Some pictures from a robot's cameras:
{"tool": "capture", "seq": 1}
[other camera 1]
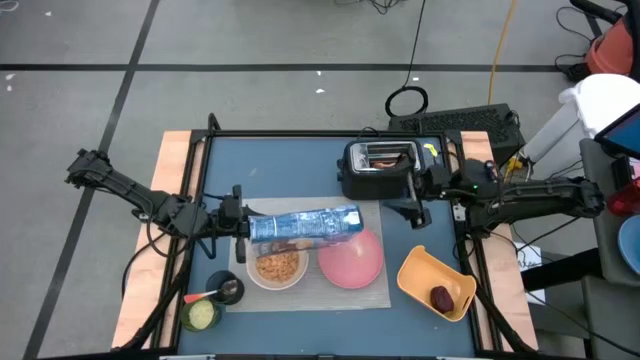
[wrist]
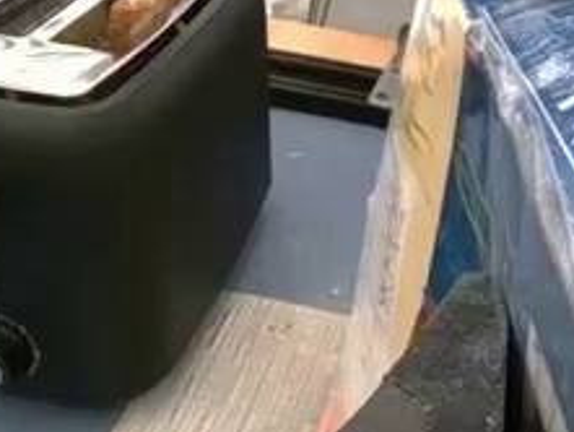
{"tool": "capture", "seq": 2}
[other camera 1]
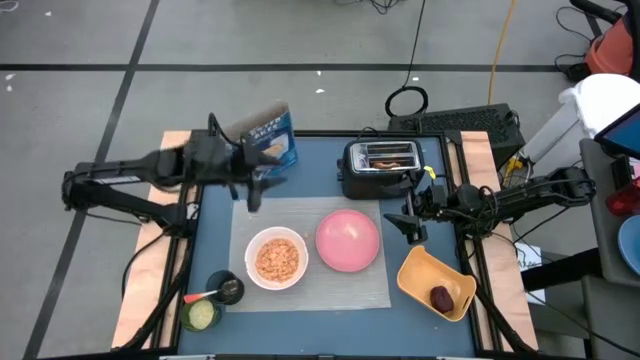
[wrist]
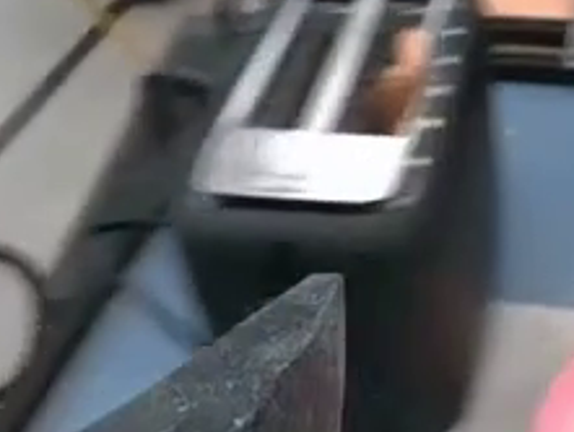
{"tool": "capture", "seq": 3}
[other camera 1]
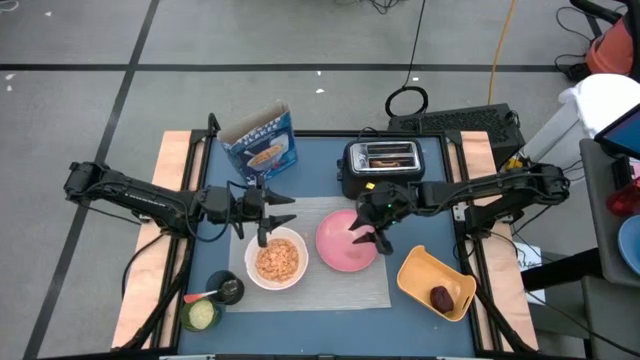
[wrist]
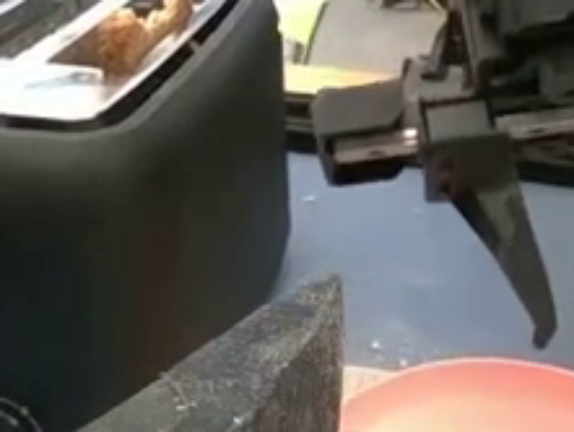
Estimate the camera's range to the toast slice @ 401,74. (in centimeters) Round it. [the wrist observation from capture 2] 42
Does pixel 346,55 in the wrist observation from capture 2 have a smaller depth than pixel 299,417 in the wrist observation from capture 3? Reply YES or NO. NO
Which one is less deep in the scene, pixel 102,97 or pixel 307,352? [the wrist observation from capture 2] pixel 307,352
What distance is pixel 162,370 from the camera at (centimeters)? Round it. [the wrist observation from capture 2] 54
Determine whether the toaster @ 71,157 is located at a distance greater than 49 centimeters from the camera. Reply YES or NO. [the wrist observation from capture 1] NO
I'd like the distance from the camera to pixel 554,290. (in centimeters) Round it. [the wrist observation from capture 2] 53
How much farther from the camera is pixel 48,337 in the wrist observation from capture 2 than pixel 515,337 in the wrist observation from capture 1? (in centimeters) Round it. 47
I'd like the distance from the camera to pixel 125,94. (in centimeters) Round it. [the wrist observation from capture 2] 222
